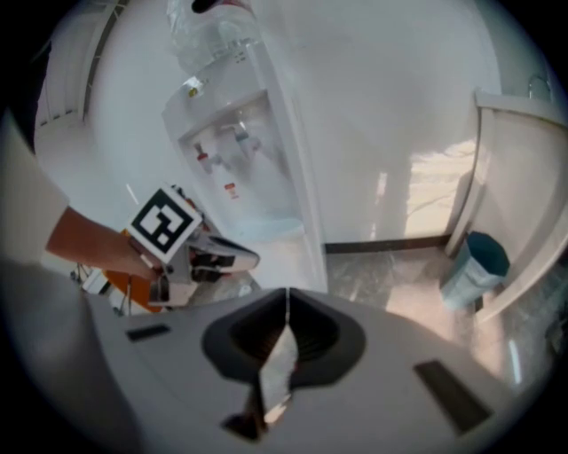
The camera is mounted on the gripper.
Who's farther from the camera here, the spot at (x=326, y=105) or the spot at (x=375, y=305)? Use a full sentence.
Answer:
Out of the spot at (x=326, y=105) and the spot at (x=375, y=305), the one further from the camera is the spot at (x=375, y=305).
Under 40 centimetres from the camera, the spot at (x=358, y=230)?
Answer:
No.
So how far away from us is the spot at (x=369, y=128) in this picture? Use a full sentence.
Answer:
From the lens, the spot at (x=369, y=128) is about 36.1 centimetres away.
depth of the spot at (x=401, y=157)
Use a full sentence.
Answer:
The image puts the spot at (x=401, y=157) at a depth of 38.4 centimetres.
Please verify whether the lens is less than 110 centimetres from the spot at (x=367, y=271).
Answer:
Yes.
